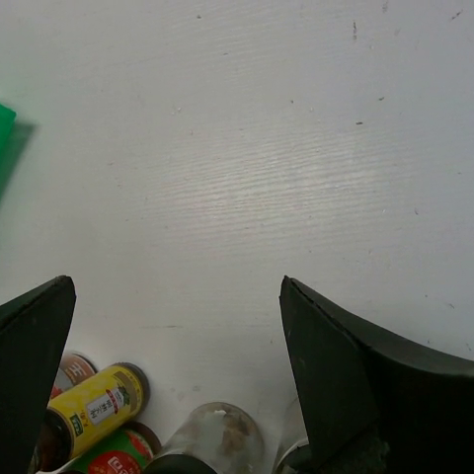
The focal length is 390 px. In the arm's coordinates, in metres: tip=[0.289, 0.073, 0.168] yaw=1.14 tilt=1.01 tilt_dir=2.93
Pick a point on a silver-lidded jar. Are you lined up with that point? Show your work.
Silver-lidded jar: pixel (217, 439)
Going straight down, the gripper lands at: (252, 280)
Offset right in the picture: about -0.012 m
Offset up in the picture: about -0.099 m
Picture right, in the arm's axes = (cos(yaw), sin(yaw)) = (cos(1.14), sin(1.14)) = (0.418, 0.909)
Picture up, in the arm's axes = (-sin(yaw), cos(yaw)) = (-0.909, 0.418)
Move = offset right * picture right + offset up * picture up = -0.012 * (0.418, 0.909) + (-0.099) * (-0.909, 0.418) = (0.085, -0.052) m
Target = tip + move = (0.289, 0.073) + (0.085, -0.052) = (0.374, 0.021) m
Length of the move = sqrt(0.085^2 + (-0.052)^2) = 0.100 m
Lined up (within 0.02 m)? 0.100 >= 0.02, so no
